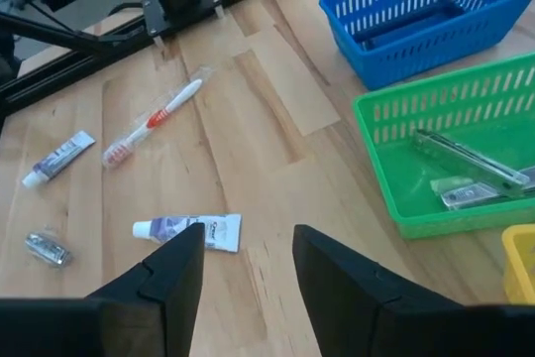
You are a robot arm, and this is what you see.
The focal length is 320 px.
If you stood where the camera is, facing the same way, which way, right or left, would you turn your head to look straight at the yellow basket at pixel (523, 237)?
right

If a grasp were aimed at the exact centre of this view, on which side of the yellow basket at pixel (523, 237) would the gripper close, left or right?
left

